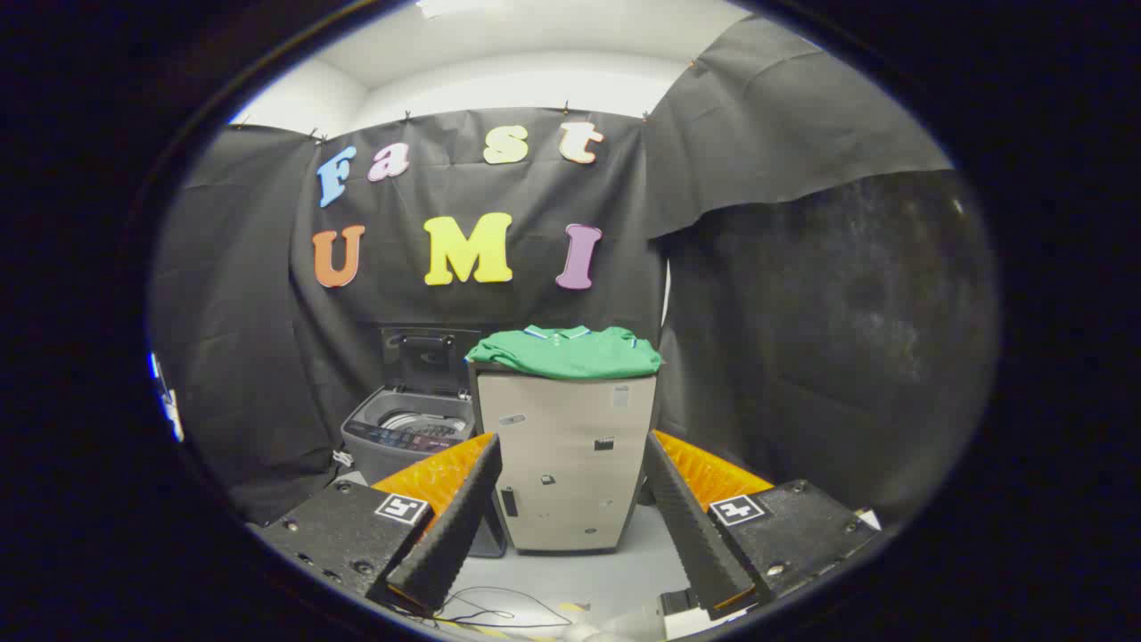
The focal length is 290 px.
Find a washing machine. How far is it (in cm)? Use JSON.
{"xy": [406, 436], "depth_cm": 54.2}
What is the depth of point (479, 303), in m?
1.105
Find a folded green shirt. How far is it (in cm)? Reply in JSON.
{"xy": [575, 350], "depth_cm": 62.6}
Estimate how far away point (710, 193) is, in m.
0.720
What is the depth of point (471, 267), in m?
1.067
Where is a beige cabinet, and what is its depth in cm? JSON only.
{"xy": [569, 465], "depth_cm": 56.4}
